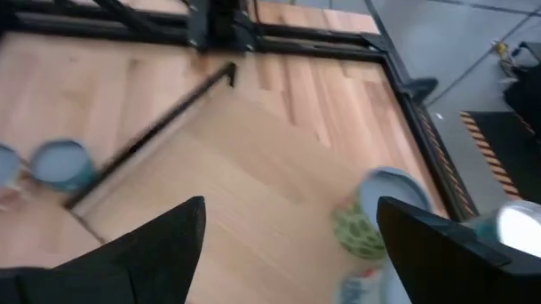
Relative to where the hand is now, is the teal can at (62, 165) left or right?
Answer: left
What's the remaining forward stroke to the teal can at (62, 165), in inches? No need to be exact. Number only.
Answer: 9
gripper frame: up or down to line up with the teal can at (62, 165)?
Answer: down
